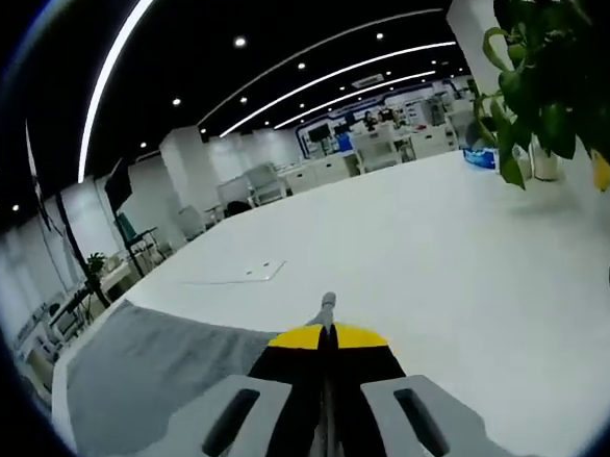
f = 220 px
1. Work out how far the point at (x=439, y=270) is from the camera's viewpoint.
The camera sees the point at (x=439, y=270) at a depth of 18.6 centimeters.
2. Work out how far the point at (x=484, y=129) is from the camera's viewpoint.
The camera sees the point at (x=484, y=129) at a depth of 21.5 centimeters.
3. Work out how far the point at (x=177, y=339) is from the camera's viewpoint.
The camera sees the point at (x=177, y=339) at a depth of 24.5 centimeters.
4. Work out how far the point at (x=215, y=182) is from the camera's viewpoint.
The camera sees the point at (x=215, y=182) at a depth of 441.2 centimeters.
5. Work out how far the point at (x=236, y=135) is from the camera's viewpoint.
The camera sees the point at (x=236, y=135) at a depth of 584.4 centimeters.
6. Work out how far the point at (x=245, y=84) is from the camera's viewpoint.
The camera sees the point at (x=245, y=84) at a depth of 349.2 centimeters.
